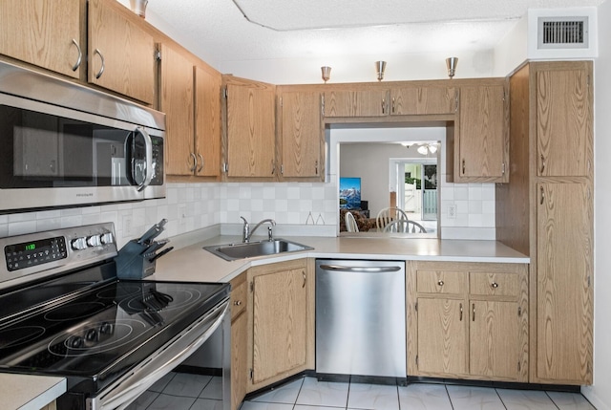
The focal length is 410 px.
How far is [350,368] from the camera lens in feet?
8.75

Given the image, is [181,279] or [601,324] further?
[601,324]

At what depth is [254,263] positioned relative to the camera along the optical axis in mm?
2406

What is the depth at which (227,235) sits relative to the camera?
346 centimetres

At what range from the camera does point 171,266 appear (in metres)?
2.23

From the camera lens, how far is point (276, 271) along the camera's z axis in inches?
99.5

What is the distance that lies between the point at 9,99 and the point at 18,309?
730 millimetres

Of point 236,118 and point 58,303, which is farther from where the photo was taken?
point 236,118

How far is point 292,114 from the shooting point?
3031mm

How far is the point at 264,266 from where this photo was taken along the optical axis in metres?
2.47

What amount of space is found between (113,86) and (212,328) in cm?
102

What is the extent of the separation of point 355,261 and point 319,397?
2.82ft

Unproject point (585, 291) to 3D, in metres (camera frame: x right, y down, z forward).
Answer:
(1.67, 0.52, 2.45)

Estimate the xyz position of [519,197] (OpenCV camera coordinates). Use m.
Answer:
(1.39, -0.05, 2.67)

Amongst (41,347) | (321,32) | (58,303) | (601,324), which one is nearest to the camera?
(41,347)

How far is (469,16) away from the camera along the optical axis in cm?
249

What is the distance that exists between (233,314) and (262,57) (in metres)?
2.17

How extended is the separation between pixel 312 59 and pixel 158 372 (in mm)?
2767

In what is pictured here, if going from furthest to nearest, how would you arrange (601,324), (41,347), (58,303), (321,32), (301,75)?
(301,75)
(321,32)
(601,324)
(58,303)
(41,347)

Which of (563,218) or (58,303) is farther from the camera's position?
(563,218)

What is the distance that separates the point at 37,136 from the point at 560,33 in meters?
2.75

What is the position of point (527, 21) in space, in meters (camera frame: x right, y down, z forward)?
(1.34, -1.10, 2.48)

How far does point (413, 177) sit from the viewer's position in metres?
3.32
